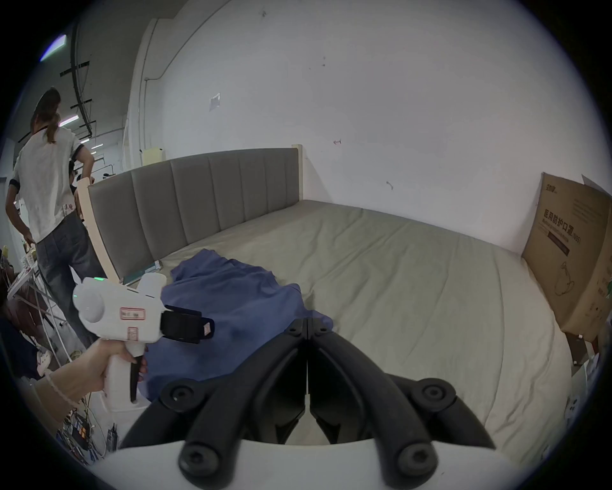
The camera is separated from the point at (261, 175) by 87.8 cm.
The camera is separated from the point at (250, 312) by 35.0 cm.
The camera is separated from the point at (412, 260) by 52.9 cm.
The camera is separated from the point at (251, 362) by 6.2 cm.
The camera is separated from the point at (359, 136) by 87.5 cm.
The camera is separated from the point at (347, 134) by 90.5 cm.
